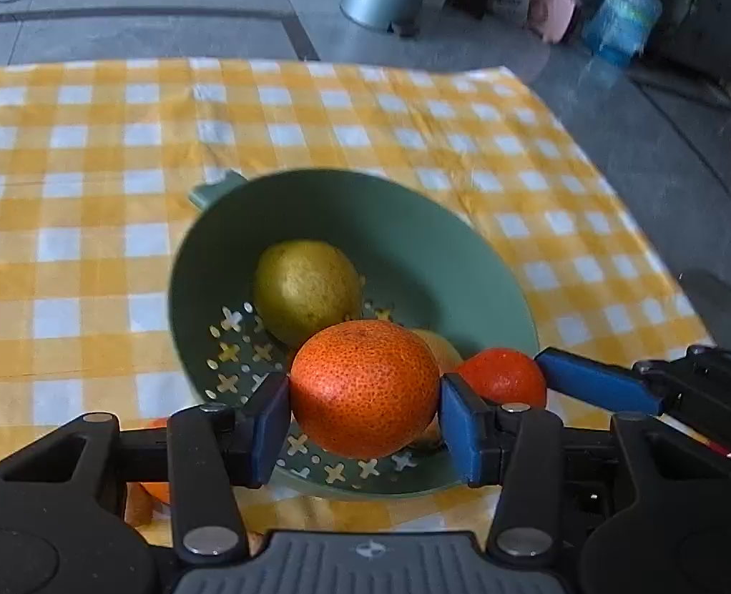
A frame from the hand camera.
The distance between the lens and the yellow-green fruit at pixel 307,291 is 283 mm.
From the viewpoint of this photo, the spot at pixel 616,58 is 2123 mm away.
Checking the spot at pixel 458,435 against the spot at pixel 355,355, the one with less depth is the spot at pixel 458,435.
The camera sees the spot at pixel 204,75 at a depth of 458 mm.
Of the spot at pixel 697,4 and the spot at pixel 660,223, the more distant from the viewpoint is the spot at pixel 697,4.
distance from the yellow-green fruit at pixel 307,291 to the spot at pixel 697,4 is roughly 2772 mm
